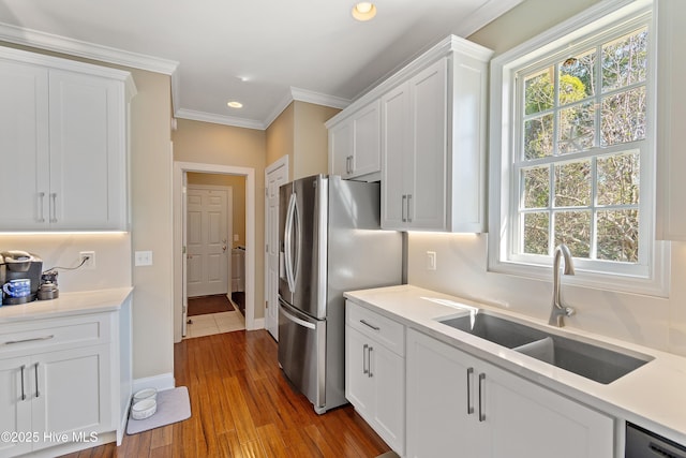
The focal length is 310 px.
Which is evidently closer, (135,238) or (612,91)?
(612,91)

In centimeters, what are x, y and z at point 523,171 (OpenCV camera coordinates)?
(109, -35, 189)

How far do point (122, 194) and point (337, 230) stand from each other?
60.9 inches

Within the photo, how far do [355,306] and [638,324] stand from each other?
146 cm

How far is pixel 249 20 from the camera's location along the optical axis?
209cm

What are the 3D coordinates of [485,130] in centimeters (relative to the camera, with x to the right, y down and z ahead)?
(89, -62, 197)

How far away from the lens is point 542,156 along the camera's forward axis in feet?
5.91

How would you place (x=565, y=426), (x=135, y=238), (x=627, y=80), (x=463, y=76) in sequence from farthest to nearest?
(x=135, y=238)
(x=463, y=76)
(x=627, y=80)
(x=565, y=426)

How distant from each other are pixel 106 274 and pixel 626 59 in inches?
136

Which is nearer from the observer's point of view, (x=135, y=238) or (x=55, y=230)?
(x=55, y=230)

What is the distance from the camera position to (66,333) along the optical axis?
6.10ft

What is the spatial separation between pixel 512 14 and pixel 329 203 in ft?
5.24

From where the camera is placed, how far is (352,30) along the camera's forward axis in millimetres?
2178

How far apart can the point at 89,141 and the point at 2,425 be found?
1741 mm

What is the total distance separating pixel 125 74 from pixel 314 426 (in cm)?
280

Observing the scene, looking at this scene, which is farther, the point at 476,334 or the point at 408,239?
the point at 408,239

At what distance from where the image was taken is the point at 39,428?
1.80m

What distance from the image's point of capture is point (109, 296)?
2.20 m

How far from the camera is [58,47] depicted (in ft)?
7.63

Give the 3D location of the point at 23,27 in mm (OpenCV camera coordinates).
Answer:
(-2196, -1383, 2156)

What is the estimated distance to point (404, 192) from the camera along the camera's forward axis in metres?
2.19

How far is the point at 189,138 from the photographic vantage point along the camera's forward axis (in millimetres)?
3732

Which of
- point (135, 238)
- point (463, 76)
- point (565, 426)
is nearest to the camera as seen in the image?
point (565, 426)
